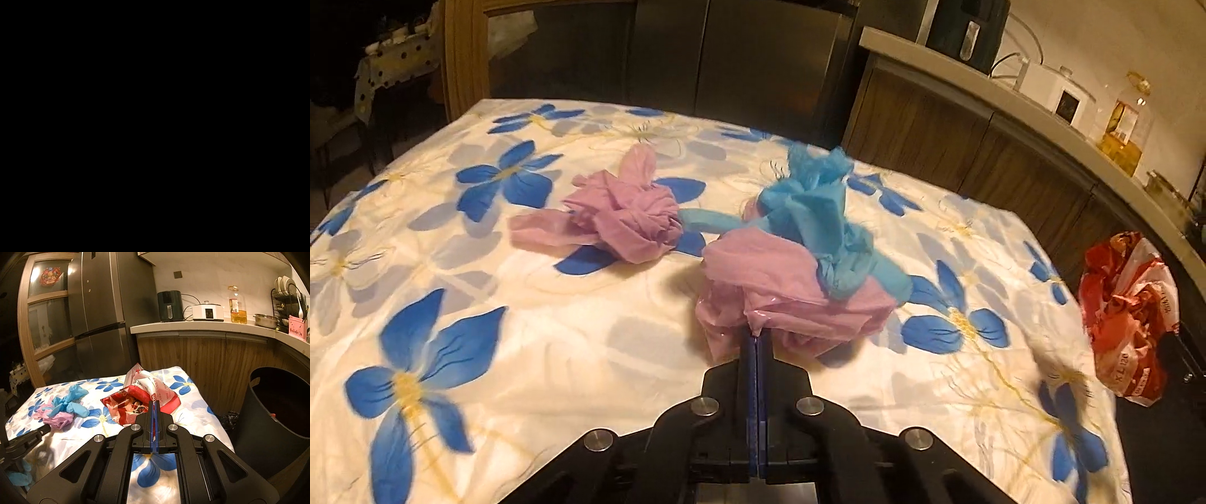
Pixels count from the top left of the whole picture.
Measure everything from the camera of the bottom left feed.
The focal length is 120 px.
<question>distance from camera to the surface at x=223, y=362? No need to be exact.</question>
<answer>Approximately 63 cm</answer>
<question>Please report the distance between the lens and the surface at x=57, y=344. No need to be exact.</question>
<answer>Approximately 89 cm</answer>
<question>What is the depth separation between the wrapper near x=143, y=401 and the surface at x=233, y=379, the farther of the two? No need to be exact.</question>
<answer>Approximately 51 cm</answer>
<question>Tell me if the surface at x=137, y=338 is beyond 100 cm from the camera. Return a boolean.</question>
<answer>False</answer>
